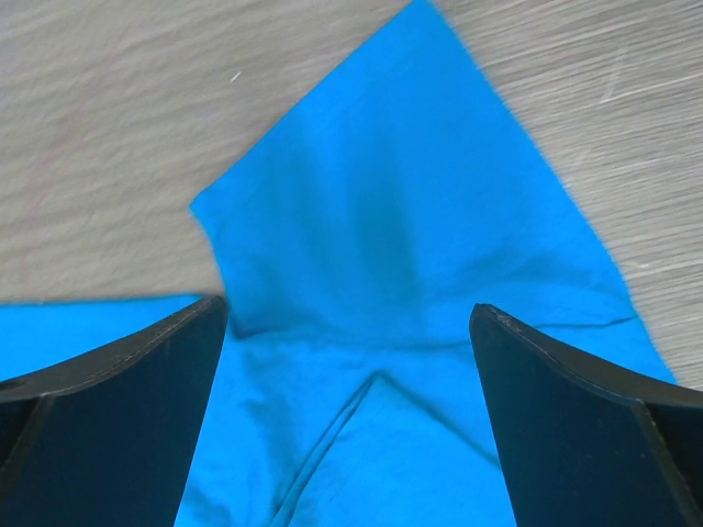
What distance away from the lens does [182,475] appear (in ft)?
0.384

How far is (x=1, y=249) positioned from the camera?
254 millimetres

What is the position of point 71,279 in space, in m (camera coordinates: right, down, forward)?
(-0.166, 0.010, 0.251)

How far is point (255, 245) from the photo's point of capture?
0.236 m

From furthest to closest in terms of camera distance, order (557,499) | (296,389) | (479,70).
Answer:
(296,389)
(479,70)
(557,499)

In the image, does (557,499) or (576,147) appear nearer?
(557,499)

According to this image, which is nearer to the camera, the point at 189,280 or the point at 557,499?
the point at 557,499

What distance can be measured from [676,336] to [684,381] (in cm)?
2.5

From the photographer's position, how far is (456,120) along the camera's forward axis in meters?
0.218

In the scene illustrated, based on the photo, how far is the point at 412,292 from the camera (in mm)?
230

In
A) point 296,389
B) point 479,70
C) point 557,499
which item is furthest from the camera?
point 296,389

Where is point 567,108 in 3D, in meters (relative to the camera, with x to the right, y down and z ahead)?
(0.107, -0.077, 0.213)

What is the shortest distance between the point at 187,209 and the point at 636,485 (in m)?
0.229

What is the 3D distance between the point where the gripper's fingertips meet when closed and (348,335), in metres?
0.090

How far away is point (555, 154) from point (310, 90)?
130 mm

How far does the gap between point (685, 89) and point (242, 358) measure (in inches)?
10.48

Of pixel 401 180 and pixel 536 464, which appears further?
pixel 401 180

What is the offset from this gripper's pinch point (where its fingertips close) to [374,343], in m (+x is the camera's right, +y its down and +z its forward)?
(0.014, 0.026, 0.086)

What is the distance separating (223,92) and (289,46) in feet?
0.140

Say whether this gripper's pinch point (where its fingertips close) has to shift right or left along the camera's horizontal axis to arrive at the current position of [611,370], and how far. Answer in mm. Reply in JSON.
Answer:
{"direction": "right", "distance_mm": 56}

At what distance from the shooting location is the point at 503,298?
0.223m

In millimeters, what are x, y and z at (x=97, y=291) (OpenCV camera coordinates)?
(-150, 17, 250)

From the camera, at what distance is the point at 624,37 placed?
0.206 metres

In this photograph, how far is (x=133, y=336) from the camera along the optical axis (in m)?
0.106

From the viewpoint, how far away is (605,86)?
210 mm

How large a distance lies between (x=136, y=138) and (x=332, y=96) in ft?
0.366

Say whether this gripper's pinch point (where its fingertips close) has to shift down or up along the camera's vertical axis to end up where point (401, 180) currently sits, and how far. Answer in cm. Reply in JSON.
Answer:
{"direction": "up", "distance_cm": 6.1}
